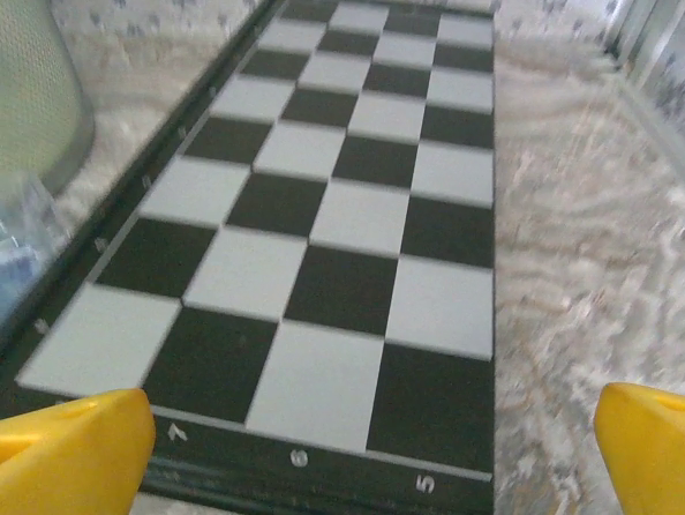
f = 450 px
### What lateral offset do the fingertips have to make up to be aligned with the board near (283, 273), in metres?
left 0.036 meters

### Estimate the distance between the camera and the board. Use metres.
0.184 meters

